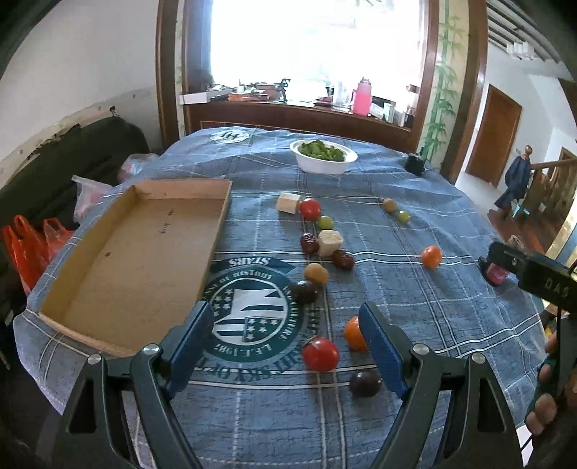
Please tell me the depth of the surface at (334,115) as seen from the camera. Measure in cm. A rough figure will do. About 79 centimetres
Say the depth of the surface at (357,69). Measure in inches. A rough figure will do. About 31 inches
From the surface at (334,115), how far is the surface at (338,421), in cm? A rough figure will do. About 95 centimetres
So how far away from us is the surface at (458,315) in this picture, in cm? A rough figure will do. About 21 centimetres
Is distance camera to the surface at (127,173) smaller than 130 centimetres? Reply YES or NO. YES
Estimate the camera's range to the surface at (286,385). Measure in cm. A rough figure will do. About 16 centimetres
